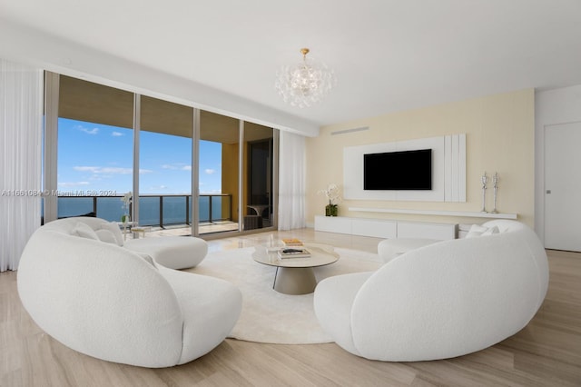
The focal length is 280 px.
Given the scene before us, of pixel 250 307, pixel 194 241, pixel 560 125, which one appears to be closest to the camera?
pixel 250 307

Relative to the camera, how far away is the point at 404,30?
2.96 metres

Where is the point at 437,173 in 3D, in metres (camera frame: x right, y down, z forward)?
(2.92, -0.39, 5.54)

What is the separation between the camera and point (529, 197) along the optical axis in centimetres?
459

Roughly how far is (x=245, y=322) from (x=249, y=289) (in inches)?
26.1

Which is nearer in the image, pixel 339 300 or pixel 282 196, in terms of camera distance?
pixel 339 300

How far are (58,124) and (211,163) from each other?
2558 mm

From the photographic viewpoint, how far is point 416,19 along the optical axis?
109 inches

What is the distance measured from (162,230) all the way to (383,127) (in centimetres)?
518

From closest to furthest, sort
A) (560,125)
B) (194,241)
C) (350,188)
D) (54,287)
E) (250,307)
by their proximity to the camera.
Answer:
(54,287), (250,307), (194,241), (560,125), (350,188)

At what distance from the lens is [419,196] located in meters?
5.74

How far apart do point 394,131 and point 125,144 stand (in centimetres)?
520

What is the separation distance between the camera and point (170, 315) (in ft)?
4.45

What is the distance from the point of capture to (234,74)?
4.15 meters

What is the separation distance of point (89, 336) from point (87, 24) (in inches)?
123

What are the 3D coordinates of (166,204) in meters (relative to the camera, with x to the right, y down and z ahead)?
(-2.47, 0.23, 5.54)

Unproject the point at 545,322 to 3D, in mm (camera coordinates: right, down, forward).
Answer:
(1929, 973, 2107)

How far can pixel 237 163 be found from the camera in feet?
20.3

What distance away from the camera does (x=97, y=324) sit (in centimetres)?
137

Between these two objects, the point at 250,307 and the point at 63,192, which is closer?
the point at 250,307

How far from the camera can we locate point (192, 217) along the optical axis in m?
5.22

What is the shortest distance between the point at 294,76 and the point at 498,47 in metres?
2.45

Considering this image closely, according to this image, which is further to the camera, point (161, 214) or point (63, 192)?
point (161, 214)
